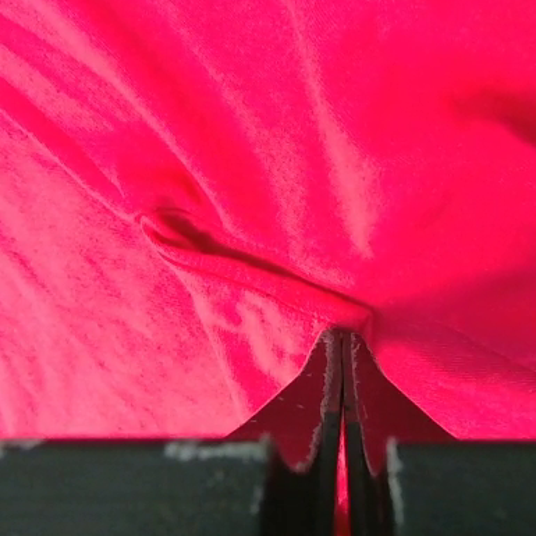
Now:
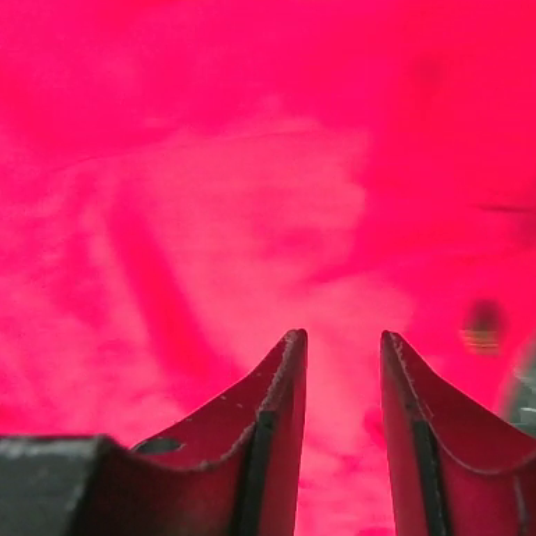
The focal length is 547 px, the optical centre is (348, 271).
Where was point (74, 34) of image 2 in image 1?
[293, 75]
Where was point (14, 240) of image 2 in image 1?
[65, 260]
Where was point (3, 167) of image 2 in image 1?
[87, 175]
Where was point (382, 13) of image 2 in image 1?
out of view
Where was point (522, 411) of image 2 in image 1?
out of view
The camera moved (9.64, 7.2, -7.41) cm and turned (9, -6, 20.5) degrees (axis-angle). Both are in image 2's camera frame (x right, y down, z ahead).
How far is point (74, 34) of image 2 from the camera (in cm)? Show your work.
Same point in image 1: (293, 75)
Lens distortion: small
With the camera's turn undone = (293, 75) rotated by (-9, 6, -20.5) degrees = (303, 187)
Disparity in x = 303 - 74 = 229 px
Pixels from centre = 303 - 348 = -45 px
Depth = (focal length * move right - pixels from centre * move ahead) / disparity = (547 * 9.64 - (-45) * (-7.41)) / 229 = (5273.08 - 333.45) / 229 = 4939.63 / 229 = 21.6 cm
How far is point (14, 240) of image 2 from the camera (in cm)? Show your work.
Same point in image 1: (65, 260)
Lens distortion: small
With the camera's turn undone = (65, 260) rotated by (-9, 6, -20.5) degrees = (156, 431)
Disparity in y = 431 - 240 = 191 px
Pixels from centre = 431 - 271 = 160 px
Depth = (focal length * move down - pixels from centre * move ahead) / disparity = (547 * 7.2 - 160 * (-7.41)) / 191 = (3938.4 - (-1185.6)) / 191 = 5124 / 191 = 26.8 cm
